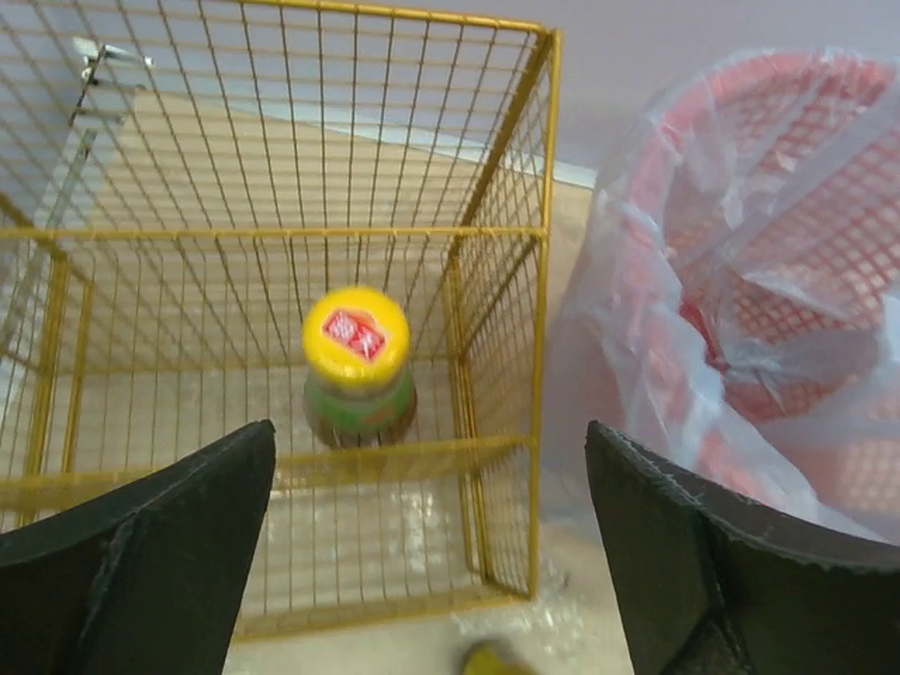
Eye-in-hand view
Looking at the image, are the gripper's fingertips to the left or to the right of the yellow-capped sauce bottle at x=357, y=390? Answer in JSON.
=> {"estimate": "right"}
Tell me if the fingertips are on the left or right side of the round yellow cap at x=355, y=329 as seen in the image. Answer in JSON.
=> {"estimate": "right"}
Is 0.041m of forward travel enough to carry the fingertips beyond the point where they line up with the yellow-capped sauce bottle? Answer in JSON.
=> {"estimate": true}
